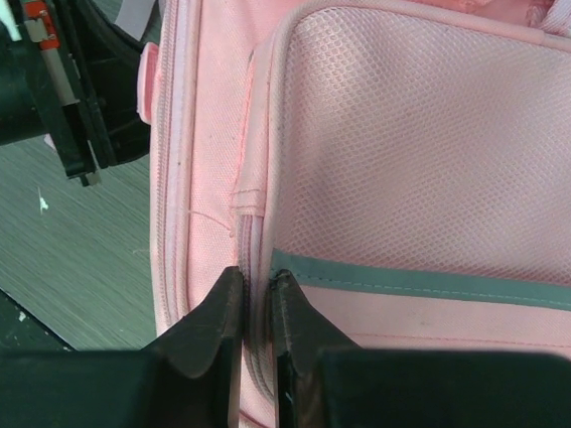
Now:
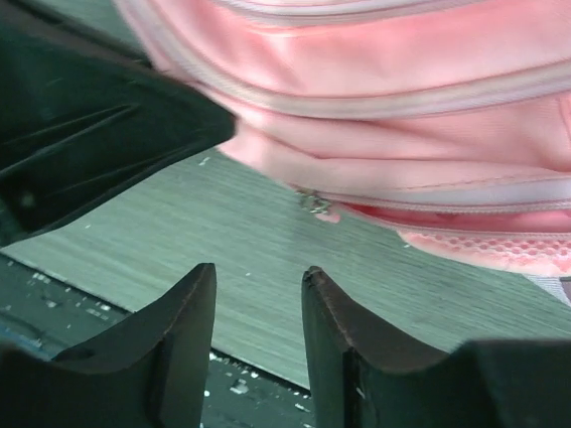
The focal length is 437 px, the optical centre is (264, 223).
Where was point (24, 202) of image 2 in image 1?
moved
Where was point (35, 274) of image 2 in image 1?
[65, 347]
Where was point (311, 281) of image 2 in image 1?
on the gripper
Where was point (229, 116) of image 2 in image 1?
moved
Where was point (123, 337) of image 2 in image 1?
on the gripper
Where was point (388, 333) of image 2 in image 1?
on the gripper
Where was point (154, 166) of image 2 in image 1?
moved
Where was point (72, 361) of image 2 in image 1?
on the gripper
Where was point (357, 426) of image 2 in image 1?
on the gripper
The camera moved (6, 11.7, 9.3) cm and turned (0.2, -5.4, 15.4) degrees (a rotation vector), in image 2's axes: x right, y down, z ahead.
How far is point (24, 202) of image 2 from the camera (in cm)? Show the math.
Match in image 1: it moved, so can't triangulate
Depth ≈ 13.4 cm
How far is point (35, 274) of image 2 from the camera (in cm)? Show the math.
Match in image 1: (65, 347)
Lens distortion: small
Without the rotation = (65, 347) rotated by (-0.2, 5.4, -15.4) degrees = (150, 386)
Shift in x = 150 - 35 = 115 px
Pixels from centre = 150 - 264 = -114 px
Depth = (focal length · move right - pixels from centre · move ahead) / shift = (437 · 6 - (-114) · 9.3) / 115 = (2622 - (-1060.2)) / 115 = 3682.2 / 115 = 32.0 cm
